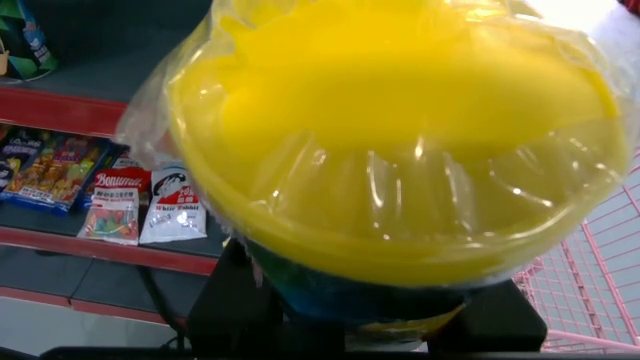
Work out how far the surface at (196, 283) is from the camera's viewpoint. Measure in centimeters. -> ~101.7cm.
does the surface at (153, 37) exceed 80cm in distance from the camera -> No.
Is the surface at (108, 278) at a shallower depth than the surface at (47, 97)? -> No.
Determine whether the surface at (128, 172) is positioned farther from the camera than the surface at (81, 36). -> Yes.
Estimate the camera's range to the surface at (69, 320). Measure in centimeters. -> ~103.3cm.
